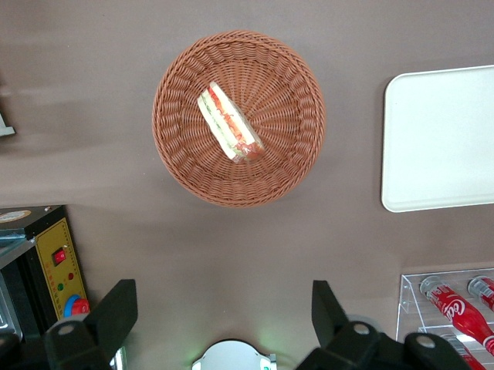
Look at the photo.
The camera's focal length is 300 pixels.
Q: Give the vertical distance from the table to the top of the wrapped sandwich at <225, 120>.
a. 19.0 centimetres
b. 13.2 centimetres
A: b. 13.2 centimetres
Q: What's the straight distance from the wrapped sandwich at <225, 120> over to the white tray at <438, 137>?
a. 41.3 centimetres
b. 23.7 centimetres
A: a. 41.3 centimetres
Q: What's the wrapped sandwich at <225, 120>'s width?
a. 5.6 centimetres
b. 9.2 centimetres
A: a. 5.6 centimetres
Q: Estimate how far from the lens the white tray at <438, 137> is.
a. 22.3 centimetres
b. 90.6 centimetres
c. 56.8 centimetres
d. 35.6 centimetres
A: c. 56.8 centimetres
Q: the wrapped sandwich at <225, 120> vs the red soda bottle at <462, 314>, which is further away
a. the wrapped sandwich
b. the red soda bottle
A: b. the red soda bottle
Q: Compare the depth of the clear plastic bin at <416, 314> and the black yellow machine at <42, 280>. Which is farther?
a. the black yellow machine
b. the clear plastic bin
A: b. the clear plastic bin
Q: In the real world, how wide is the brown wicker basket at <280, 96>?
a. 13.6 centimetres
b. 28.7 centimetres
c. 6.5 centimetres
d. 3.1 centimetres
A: b. 28.7 centimetres
